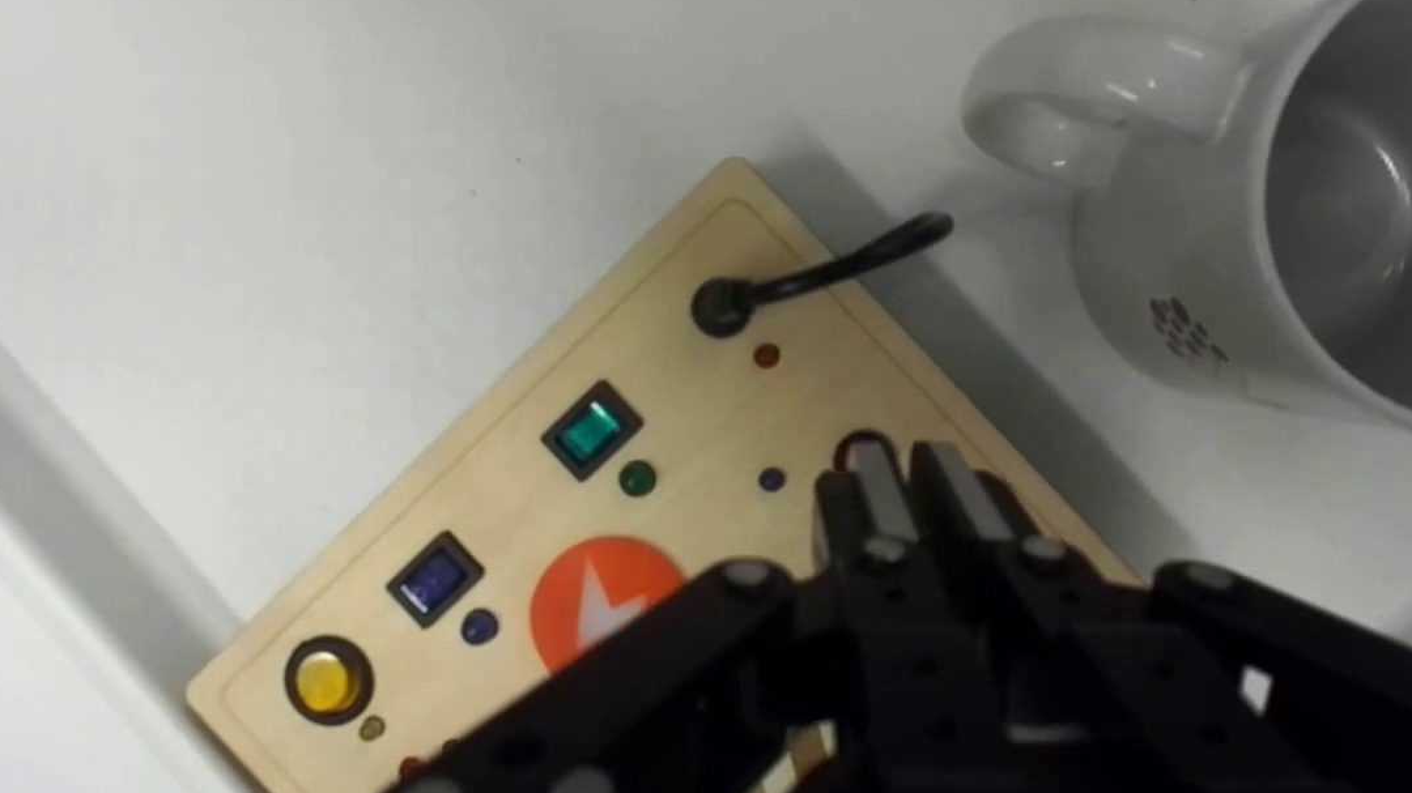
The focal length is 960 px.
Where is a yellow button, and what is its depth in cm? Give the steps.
Location: (326, 683)
Edges: (305, 659), (344, 711)
Apparent size = √((344 − 305)² + (711 − 659)²) = 65 px
Actual size ≈ 1.6 cm
Distance = focal length × actual size ÷ apparent size = 960 × 1.6 ÷ 65 = 23.6 cm
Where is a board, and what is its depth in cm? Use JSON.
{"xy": [622, 472], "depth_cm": 22.7}
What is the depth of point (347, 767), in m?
0.242
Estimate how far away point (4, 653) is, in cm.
28.2
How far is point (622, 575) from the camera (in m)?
0.230
